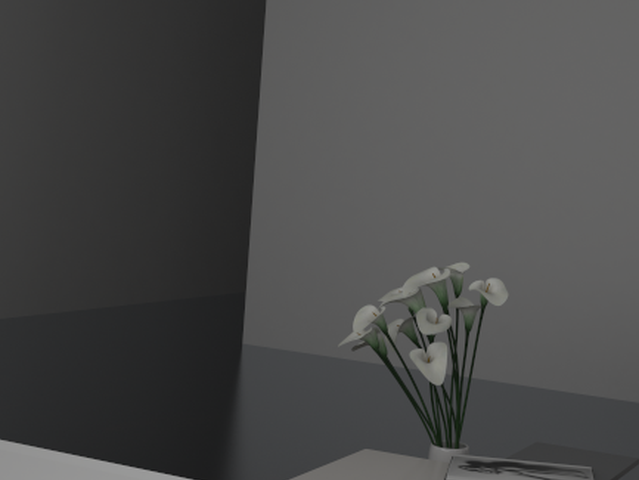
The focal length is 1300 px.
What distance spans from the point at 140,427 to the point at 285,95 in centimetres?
259

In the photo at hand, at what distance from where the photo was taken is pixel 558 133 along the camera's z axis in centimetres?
624

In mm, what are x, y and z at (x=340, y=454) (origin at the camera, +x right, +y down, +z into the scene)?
(77, 762, 4688)

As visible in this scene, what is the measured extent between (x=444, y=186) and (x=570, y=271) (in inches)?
30.8

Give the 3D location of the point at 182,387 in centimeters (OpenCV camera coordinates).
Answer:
(-60, 64, 579)

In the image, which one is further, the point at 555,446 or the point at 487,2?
the point at 487,2

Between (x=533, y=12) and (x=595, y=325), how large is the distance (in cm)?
156

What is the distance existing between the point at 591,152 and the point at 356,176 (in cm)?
129

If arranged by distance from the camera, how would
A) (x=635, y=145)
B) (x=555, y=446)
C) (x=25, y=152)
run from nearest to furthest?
(x=555, y=446), (x=635, y=145), (x=25, y=152)

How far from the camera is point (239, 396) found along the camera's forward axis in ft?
18.6

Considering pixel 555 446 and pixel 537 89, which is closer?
pixel 555 446

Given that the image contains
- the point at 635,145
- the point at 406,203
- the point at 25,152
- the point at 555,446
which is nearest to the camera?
the point at 555,446

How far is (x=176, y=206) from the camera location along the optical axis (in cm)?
891

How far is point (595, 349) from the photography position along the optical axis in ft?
20.3

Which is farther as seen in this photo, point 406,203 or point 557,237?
point 406,203

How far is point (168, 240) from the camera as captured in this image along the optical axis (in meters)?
8.86

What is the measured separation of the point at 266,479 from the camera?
428 centimetres

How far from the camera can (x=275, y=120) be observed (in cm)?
704

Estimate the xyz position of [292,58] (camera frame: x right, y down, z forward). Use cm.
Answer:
(-14, -98, 698)

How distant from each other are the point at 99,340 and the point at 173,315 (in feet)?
4.02

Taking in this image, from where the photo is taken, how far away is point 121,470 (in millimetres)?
783

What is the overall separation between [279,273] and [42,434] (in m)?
2.50

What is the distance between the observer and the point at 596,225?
20.2 feet
